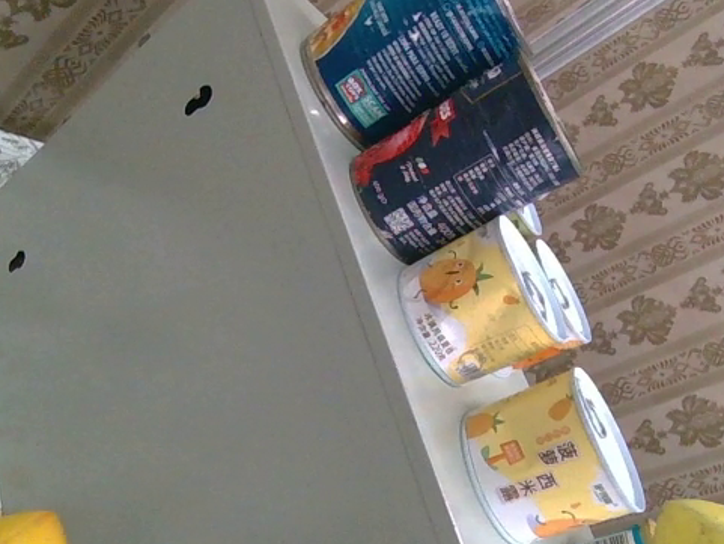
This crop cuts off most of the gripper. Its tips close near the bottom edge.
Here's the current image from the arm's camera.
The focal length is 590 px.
**If I'm the end effector, what's the offset to the tin at <435, 21> from my fingertips? (Unit: centimeters) Number only. Use signs: + is left and up and forward.**
(-4, +8, +28)

**After a 8 cm push forward along its pointing axis, is the end effector still shy of the yellow can at <482, 311>? True or false?**
true

**Please report the left/right offset of the yellow can at <482, 311> from the gripper. (Unit: centimeters) Number only. Positive means left.**
-6

